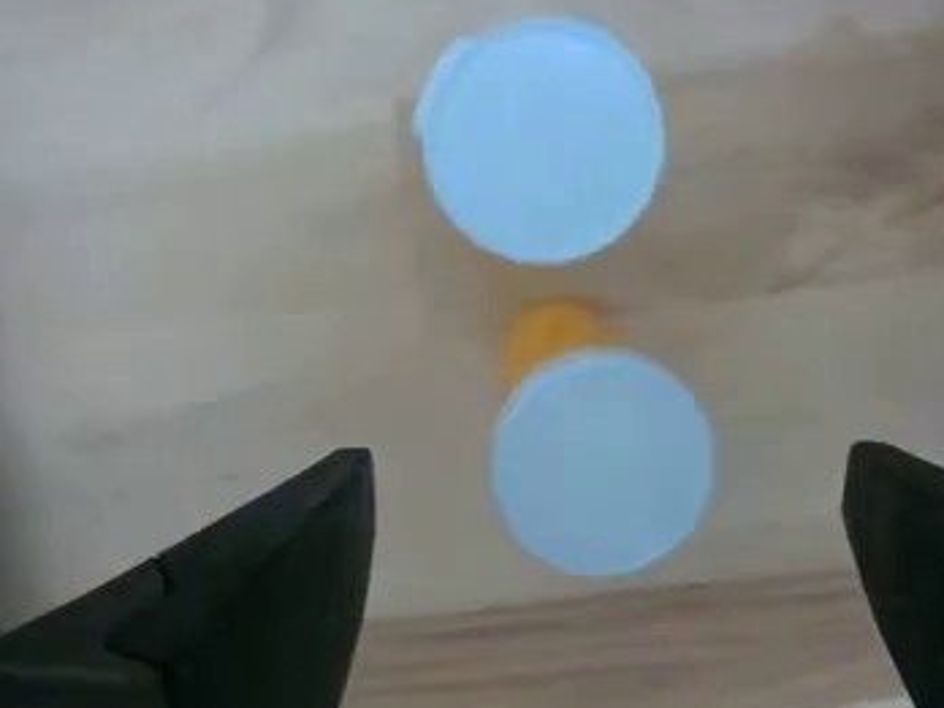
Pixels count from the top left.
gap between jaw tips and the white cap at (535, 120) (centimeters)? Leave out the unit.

4.6

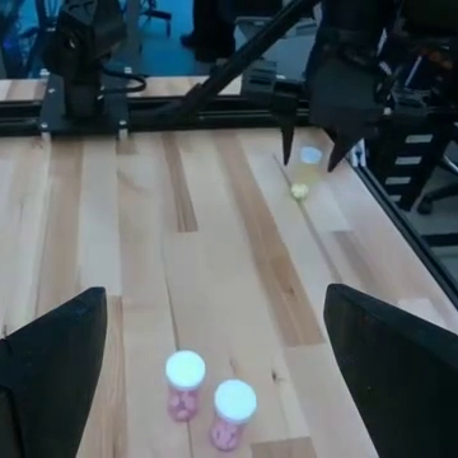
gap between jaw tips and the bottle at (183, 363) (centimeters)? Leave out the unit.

17.8

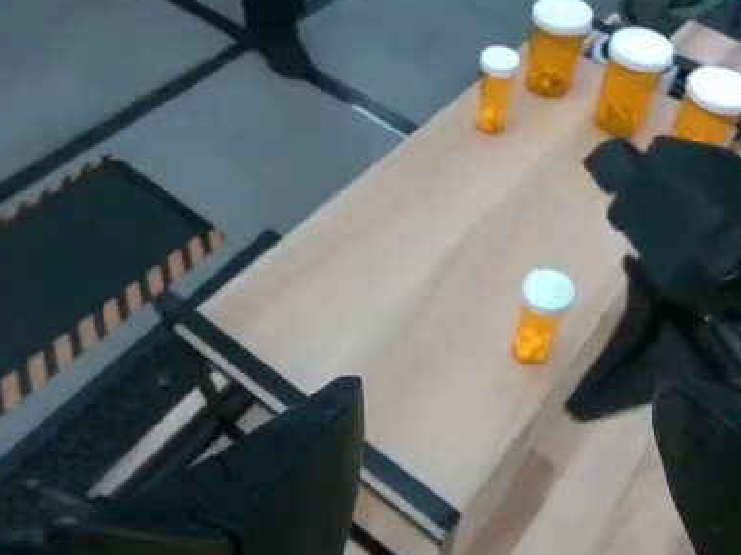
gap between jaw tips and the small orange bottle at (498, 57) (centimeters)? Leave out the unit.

38.0

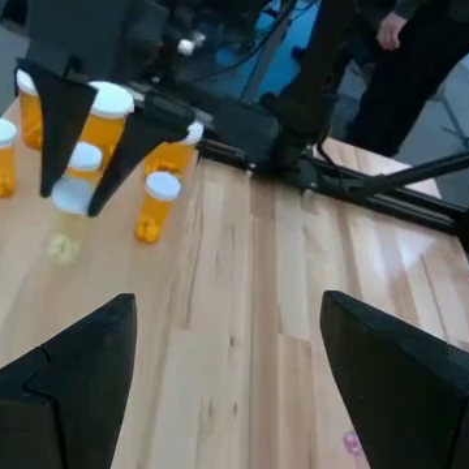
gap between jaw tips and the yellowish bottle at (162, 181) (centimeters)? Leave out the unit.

22.2

